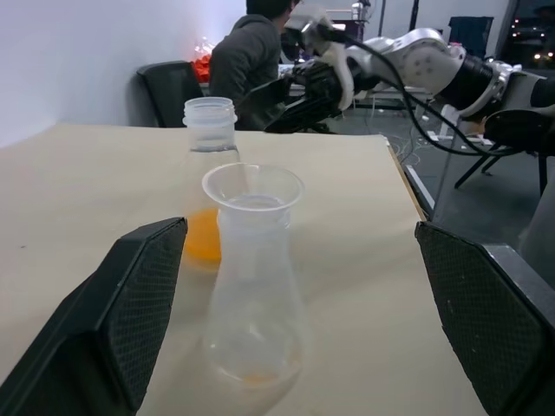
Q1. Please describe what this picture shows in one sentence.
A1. A translucent, flask-shaped vessel stands on a light-coloured table between two black gripper fingers, with an orange object and a clear container behind it, and a seated person and a robotic arm in the background.

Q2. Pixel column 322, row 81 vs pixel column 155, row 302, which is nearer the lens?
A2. Pixel column 155, row 302 sits closer.

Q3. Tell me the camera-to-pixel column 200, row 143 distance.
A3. 0.263m from the camera.

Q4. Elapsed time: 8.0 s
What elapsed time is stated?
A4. 8.0 s

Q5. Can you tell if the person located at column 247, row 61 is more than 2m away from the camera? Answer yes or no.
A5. no

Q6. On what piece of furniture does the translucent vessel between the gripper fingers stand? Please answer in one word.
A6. Table

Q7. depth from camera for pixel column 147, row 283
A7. Roughly 0.070m.

